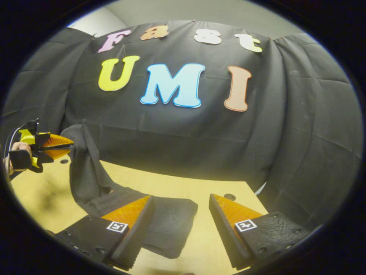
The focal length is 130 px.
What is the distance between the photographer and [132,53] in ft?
1.936

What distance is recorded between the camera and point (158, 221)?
0.251m

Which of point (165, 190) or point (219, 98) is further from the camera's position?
point (219, 98)

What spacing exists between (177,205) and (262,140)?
567mm

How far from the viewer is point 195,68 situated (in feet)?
1.833

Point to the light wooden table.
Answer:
[48,199]

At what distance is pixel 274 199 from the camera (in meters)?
0.443

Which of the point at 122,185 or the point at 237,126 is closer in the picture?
the point at 122,185

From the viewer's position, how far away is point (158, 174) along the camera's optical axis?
0.520 meters

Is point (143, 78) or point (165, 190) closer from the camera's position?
point (165, 190)

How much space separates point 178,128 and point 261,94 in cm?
52.0

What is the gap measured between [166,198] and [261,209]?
0.371 m

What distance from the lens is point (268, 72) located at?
19.75 inches

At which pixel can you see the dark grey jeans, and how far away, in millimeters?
(166, 217), 269 millimeters

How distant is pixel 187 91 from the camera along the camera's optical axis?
22.85 inches

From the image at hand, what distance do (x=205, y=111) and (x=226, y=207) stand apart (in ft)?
1.779

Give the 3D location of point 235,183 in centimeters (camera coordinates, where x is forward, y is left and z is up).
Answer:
(50.9, -25.6, -24.8)

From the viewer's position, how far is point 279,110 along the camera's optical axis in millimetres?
520

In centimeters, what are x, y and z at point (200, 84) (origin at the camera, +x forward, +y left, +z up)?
(57.1, -9.0, 31.3)
